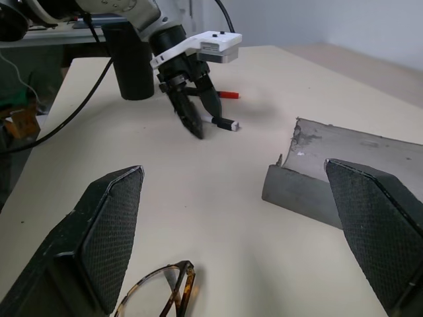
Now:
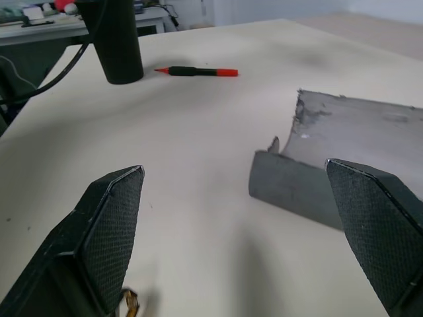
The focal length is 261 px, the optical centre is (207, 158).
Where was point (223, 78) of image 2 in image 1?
[226, 100]
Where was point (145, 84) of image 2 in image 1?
[156, 101]
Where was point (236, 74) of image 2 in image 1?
[237, 97]
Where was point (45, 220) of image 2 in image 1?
hidden
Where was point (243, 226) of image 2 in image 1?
[258, 223]
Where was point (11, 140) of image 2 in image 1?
[42, 148]
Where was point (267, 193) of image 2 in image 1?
[276, 197]
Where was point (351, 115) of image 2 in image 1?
[337, 139]
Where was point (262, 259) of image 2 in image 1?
[275, 246]
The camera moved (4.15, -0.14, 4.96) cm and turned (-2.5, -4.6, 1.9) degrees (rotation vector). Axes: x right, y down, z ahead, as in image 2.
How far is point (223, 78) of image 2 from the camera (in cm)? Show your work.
Match in image 1: (226, 100)
Lens distortion: small
Without the rotation = (226, 100) rotated by (2.5, 4.6, -1.9) degrees = (245, 86)
Parallax in x = 245 - 223 = 22 px
Pixels from centre = 245 - 207 = 38 px
Depth = (focal length * move right - pixels from centre * move ahead) / parallax = (261 * 4.15 - 38 * 4.96) / 22 = (1083.15 - 188.48) / 22 = 894.67 / 22 = 40.7 cm
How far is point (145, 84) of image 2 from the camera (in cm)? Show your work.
Match in image 1: (156, 101)
Lens distortion: small
Without the rotation = (156, 101) rotated by (2.5, 4.6, -1.9) degrees = (175, 91)
Parallax in x = 175 - 145 = 30 px
Pixels from centre = 175 - 207 = -32 px
Depth = (focal length * move right - pixels from centre * move ahead) / parallax = (261 * 4.15 - (-32) * 4.96) / 30 = (1083.15 - (-158.72)) / 30 = 1241.87 / 30 = 41.4 cm
